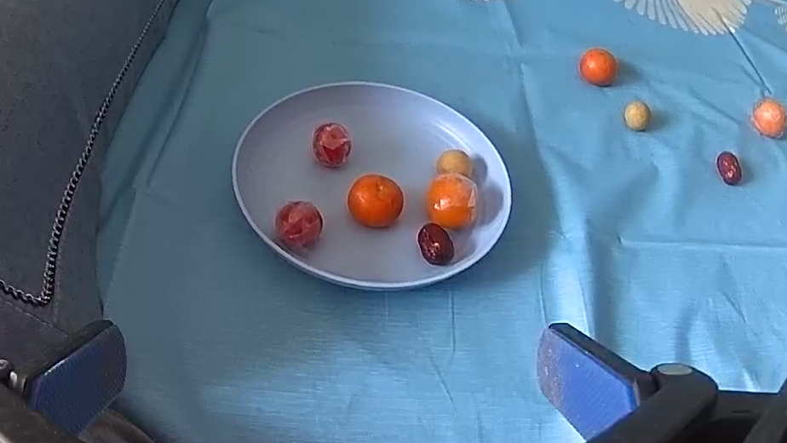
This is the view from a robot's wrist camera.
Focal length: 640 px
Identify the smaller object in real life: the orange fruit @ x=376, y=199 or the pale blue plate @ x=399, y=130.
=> orange fruit
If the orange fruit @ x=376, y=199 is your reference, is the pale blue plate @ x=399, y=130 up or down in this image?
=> up
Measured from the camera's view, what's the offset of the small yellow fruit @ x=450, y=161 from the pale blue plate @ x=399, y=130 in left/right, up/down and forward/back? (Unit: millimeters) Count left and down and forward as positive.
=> -36, +25, -34
